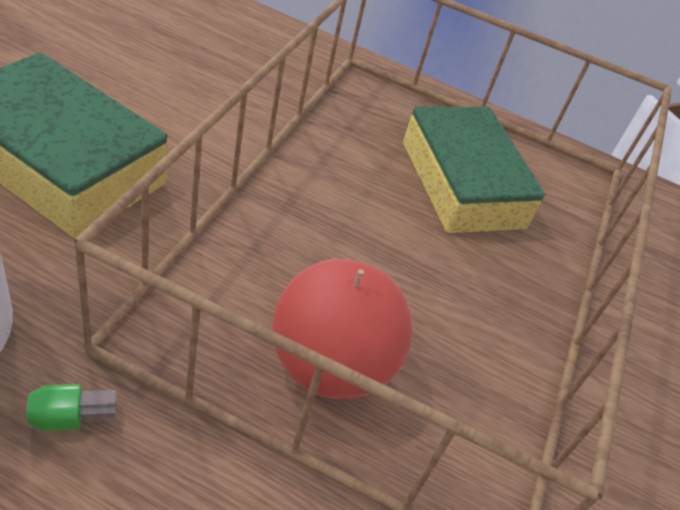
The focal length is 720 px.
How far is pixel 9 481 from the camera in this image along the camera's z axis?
0.967 ft

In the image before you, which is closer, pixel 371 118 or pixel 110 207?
pixel 110 207

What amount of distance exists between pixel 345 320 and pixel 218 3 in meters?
0.376

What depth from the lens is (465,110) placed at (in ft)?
1.614

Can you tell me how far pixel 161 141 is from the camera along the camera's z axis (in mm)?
403

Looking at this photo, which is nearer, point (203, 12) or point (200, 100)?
point (200, 100)

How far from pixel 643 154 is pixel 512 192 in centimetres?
9.6

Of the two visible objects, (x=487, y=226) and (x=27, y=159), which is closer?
(x=27, y=159)

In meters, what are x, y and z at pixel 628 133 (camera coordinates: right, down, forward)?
(0.536, -0.225, 1.336)

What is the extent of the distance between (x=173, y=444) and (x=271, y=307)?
93 millimetres

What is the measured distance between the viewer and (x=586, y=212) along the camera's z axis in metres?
0.494

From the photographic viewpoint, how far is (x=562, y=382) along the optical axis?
15.03 inches

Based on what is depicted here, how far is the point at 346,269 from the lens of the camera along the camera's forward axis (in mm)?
330

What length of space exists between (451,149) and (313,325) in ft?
0.635

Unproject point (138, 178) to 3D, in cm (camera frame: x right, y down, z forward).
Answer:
(-11.3, -4.3, 40.3)

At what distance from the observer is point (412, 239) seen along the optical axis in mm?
441

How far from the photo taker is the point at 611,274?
1.491 feet
